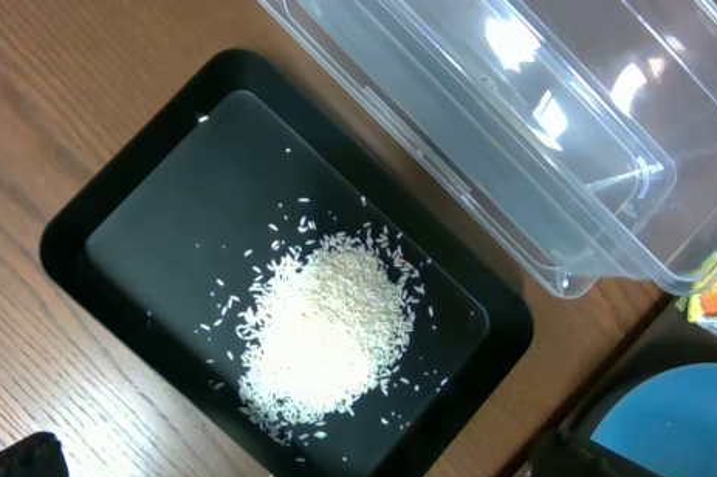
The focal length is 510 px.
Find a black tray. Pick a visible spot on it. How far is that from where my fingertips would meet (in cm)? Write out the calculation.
Where the fingertips would meet: at (291, 458), depth ≈ 9.5 cm
Black tray: at (239, 152), depth ≈ 34.8 cm
Forward = object depth − fingertip depth = 34.8 − 9.5 = 25.3 cm
Right of the fingertips ≈ -3.9 cm
Down from the fingertips ≈ -12.2 cm
Total distance = √(forward² + right² + down²) = √(25.3² + (-3.9)² + (-12.2)²) = 28.4 cm
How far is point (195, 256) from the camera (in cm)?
34.2
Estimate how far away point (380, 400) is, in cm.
34.9
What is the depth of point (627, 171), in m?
0.374
